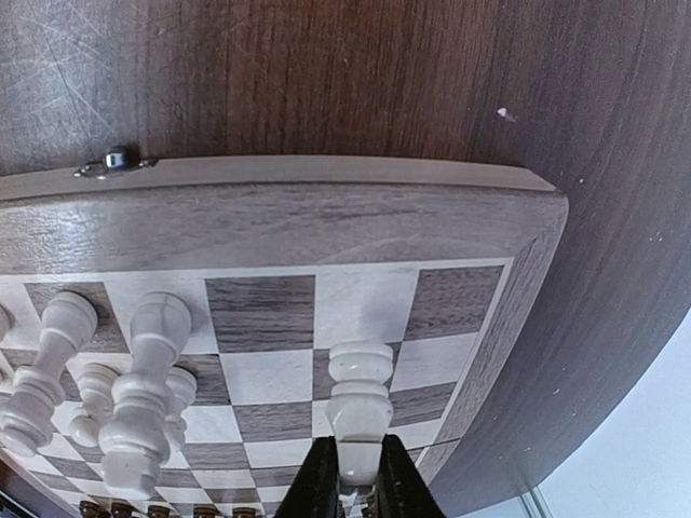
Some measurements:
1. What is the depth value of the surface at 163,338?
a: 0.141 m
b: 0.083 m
b
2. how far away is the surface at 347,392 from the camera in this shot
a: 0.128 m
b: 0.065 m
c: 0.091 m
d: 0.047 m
c
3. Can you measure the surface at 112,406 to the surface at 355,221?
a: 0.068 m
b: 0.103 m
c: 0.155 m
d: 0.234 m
b
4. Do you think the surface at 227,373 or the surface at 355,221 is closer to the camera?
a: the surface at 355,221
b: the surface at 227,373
a
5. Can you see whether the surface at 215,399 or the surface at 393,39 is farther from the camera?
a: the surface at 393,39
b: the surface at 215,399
b
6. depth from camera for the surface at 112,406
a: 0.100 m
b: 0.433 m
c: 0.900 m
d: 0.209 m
a
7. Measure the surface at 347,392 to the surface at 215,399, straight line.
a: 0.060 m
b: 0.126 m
a
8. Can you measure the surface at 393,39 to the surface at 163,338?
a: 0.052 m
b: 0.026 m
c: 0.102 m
c
